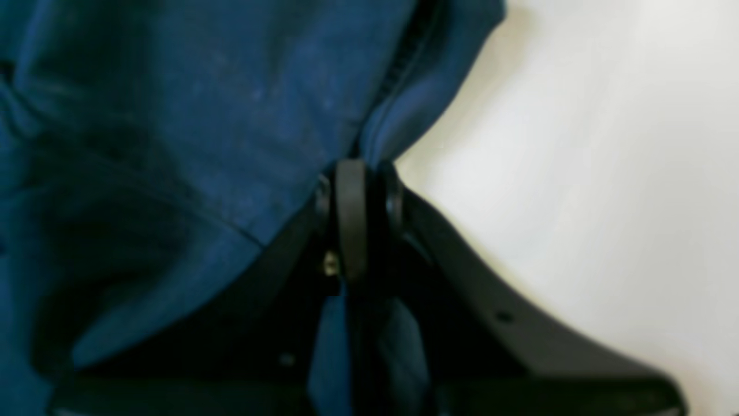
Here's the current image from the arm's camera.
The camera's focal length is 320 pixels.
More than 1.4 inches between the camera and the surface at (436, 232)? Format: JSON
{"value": true}
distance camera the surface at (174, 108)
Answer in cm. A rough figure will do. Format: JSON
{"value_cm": 12}
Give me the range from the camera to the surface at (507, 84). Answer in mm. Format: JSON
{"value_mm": 128}
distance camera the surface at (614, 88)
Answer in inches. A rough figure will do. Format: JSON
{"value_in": 5}
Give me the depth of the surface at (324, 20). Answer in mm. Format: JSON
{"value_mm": 114}
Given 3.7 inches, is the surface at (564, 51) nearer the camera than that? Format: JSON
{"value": false}
